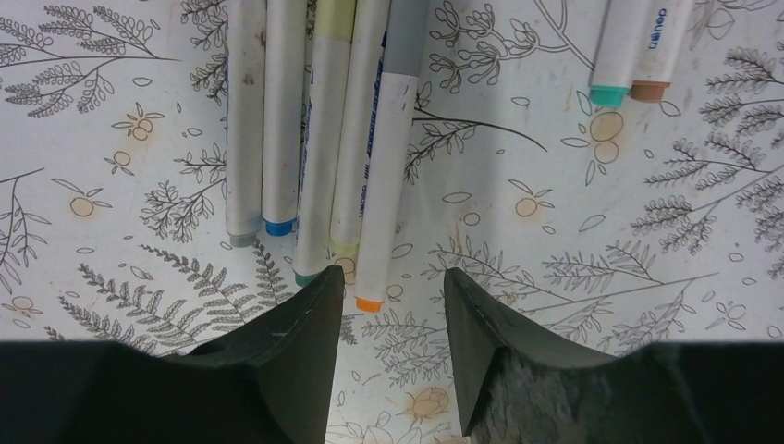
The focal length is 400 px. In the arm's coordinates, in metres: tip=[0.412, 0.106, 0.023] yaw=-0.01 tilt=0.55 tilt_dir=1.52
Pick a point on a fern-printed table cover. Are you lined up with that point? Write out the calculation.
Fern-printed table cover: at (603, 210)
Going straight down, the gripper lands at: (393, 264)
Error right in the picture ~ 0.087 m
Error up in the picture ~ 0.018 m
Picture right, in the arm's axes = (cos(yaw), sin(yaw)) = (cos(-0.01), sin(-0.01)) = (1.000, -0.010)
Picture up, in the arm's axes = (-sin(yaw), cos(yaw)) = (0.010, 1.000)
Move = error right * picture right + error up * picture up = 0.087 * (1.000, -0.010) + 0.018 * (0.010, 1.000) = (0.087, 0.017) m
Goal = tip + move = (0.412, 0.106) + (0.087, 0.017) = (0.499, 0.123) m
Length of the move = sqrt(0.087**2 + 0.017**2) = 0.089 m
Lined up (within 0.02 m)? 0.089 >= 0.02, so no
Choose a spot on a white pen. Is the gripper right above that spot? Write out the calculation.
White pen: at (407, 32)
Going straight down, the gripper lands at: (393, 264)
Error right in the picture ~ 0.006 m
Error up in the picture ~ 0.083 m
Picture right, in the arm's axes = (cos(yaw), sin(yaw)) = (cos(-0.01), sin(-0.01)) = (1.000, -0.010)
Picture up, in the arm's axes = (-sin(yaw), cos(yaw)) = (0.010, 1.000)
Move = error right * picture right + error up * picture up = 0.006 * (1.000, -0.010) + 0.083 * (0.010, 1.000) = (0.007, 0.083) m
Goal = tip + move = (0.412, 0.106) + (0.007, 0.083) = (0.419, 0.189) m
Length of the move = sqrt(0.007**2 + 0.083**2) = 0.083 m
Lined up (within 0.02 m)? 0.083 >= 0.02, so no
